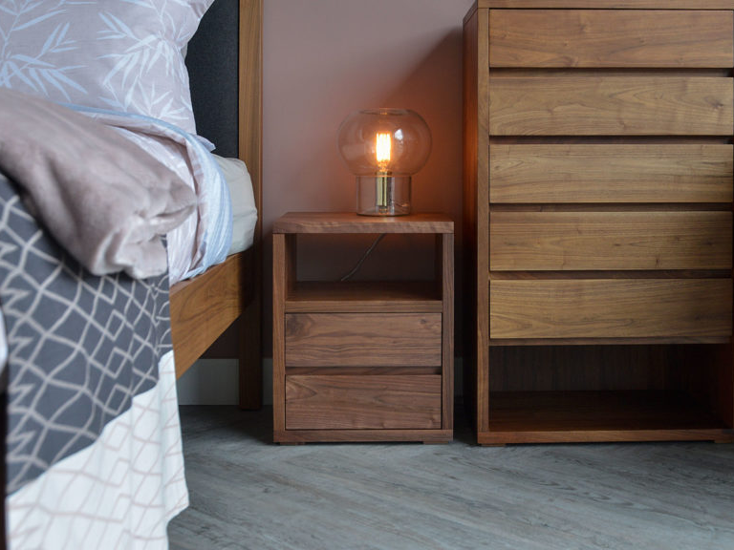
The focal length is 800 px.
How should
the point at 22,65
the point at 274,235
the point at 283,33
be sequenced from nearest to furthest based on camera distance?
the point at 22,65
the point at 274,235
the point at 283,33

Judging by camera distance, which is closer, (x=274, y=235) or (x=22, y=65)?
(x=22, y=65)

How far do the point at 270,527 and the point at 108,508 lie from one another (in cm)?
73

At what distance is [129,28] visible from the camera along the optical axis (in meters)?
1.71

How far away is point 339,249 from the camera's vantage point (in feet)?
7.71

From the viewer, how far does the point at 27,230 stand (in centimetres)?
71

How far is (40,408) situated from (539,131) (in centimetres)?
143

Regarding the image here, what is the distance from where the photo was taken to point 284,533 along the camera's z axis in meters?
1.44

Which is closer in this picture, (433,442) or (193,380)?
(433,442)

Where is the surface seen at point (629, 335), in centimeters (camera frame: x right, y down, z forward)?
(62, 14, 189)

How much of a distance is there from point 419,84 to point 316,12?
0.36 metres

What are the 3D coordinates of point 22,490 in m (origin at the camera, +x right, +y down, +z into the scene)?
(-0.28, 0.17, 0.65)

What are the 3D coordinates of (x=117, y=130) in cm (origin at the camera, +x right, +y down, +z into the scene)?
(-39, -23, 125)

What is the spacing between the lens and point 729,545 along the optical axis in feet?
4.48

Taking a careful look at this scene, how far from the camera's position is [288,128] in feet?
7.57

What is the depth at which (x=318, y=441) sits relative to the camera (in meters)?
1.94

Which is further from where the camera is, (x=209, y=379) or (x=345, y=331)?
(x=209, y=379)

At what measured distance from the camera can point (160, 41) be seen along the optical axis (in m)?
1.78

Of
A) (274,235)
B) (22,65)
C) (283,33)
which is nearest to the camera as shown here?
(22,65)

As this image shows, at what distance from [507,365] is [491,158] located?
0.71 m

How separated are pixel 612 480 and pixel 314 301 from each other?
2.57 feet

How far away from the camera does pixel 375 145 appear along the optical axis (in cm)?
207

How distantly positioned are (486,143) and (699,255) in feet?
1.87
